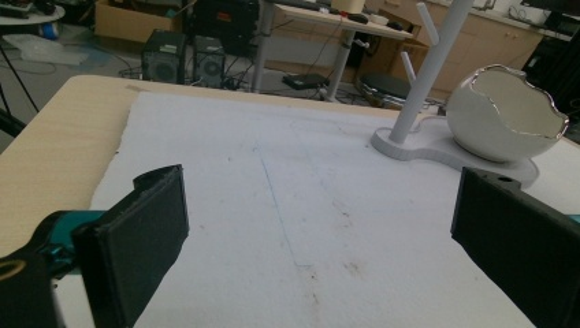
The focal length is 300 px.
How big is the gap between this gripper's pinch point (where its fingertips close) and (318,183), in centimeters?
17.3

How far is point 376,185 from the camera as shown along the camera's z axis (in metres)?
0.306

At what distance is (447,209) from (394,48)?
2103 millimetres

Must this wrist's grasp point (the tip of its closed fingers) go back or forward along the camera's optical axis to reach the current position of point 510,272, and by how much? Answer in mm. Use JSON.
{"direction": "back", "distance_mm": 39}

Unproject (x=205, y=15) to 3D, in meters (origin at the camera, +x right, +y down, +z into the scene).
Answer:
(-0.672, -1.187, 2.380)

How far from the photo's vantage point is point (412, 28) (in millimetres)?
2434

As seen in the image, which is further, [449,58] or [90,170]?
[449,58]

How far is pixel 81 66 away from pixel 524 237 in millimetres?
2328

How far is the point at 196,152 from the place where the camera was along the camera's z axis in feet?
0.922

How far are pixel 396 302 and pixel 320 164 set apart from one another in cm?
15.4

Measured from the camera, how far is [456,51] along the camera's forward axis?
2724 millimetres

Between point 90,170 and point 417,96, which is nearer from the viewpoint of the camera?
point 90,170

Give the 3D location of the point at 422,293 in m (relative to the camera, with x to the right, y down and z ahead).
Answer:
(0.093, 0.092, 0.206)

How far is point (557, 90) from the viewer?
2854 millimetres

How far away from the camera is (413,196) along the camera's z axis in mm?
304

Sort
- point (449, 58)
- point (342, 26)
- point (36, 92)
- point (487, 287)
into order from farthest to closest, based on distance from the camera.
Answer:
point (449, 58) > point (36, 92) > point (342, 26) > point (487, 287)

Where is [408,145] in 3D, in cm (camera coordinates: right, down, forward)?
(15.0, -2.1, 37.3)

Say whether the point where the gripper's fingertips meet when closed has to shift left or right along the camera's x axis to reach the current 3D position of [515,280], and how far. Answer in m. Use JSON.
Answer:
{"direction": "right", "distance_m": 0.045}

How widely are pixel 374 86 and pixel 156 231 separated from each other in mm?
1321

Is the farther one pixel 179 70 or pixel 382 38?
pixel 382 38

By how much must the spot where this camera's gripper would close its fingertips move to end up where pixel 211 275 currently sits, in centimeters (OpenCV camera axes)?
(-5.8, 6.2, 6.8)

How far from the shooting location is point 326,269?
0.670 ft

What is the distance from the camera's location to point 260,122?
1.185 ft

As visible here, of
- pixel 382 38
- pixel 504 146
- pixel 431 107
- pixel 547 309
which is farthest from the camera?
pixel 431 107

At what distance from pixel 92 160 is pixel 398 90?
125.3 cm

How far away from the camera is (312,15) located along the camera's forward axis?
51.22 inches

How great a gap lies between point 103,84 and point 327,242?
0.363m
